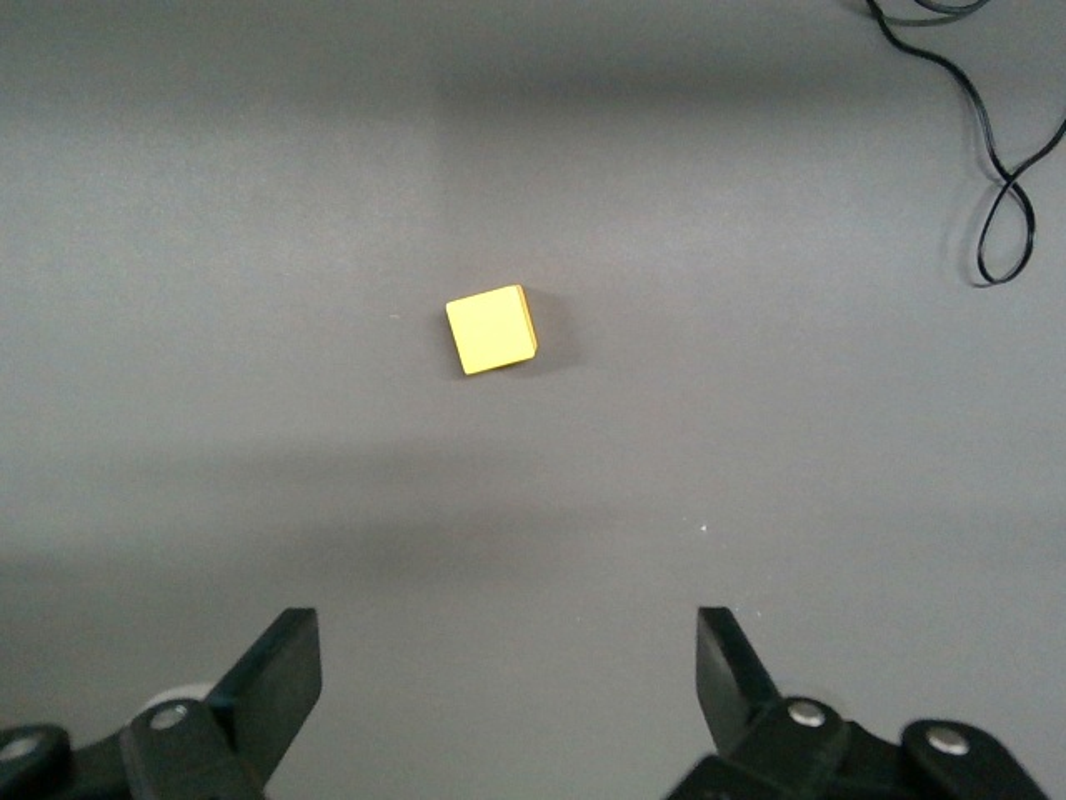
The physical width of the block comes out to 5 centimetres.
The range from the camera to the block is 43 centimetres.
